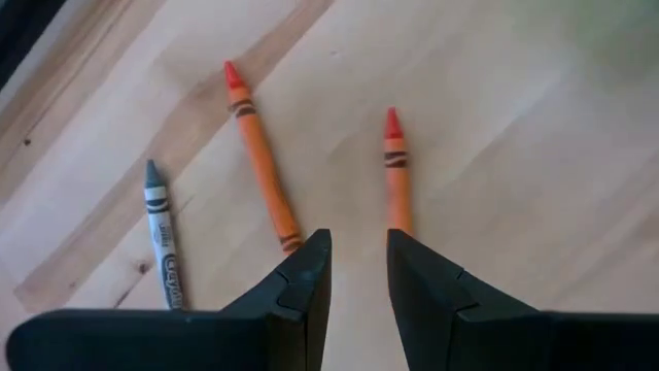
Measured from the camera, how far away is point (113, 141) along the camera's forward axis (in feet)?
0.51

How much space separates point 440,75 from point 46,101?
18.2 cm

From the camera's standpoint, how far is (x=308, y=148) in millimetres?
144

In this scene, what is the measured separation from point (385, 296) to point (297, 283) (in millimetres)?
87

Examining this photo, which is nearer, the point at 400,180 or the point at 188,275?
the point at 400,180

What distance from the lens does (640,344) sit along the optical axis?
3.6 centimetres

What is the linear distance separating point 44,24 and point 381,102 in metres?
0.16

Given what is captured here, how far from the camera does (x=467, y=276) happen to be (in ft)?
0.23

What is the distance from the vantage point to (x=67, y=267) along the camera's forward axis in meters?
0.17

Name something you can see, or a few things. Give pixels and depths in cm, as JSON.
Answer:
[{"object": "grey crayon", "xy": [163, 232], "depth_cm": 15.1}]

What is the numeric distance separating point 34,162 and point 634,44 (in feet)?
0.87

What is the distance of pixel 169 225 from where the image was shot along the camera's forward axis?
0.15m

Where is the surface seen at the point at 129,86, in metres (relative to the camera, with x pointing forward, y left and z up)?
(0.152, 0.093, 0.047)

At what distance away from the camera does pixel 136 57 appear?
0.15 metres

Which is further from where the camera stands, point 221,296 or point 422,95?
point 221,296

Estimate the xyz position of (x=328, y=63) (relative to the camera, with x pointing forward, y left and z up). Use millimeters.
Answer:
(139, 1, 52)

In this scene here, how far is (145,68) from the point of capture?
0.15m
